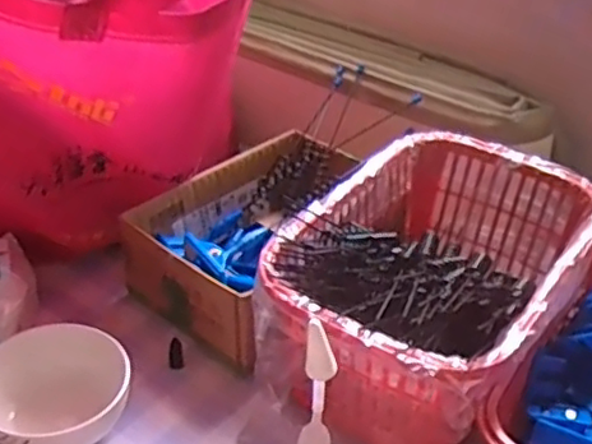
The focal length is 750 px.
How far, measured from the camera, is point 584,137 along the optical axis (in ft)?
2.358

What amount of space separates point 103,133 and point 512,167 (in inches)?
11.10

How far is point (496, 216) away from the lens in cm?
55.5

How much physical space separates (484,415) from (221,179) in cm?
28.8

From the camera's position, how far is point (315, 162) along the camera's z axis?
59.5cm

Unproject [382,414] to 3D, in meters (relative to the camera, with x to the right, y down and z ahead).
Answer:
(0.050, 0.111, 0.424)

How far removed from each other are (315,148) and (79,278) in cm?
21.0

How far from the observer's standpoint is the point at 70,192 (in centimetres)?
52.5

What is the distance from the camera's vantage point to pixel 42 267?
579mm

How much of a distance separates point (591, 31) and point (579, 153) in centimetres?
12.2

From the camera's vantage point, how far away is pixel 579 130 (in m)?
0.724

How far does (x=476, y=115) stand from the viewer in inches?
23.04

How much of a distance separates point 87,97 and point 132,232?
9.9cm

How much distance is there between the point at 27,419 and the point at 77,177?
175 mm

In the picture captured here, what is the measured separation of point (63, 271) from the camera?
586mm

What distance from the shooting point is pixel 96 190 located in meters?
0.545

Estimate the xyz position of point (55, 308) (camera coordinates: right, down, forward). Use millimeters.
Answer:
(-173, 63, 535)

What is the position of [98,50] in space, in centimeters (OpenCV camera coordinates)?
(-10.8, -9.3, 41.7)
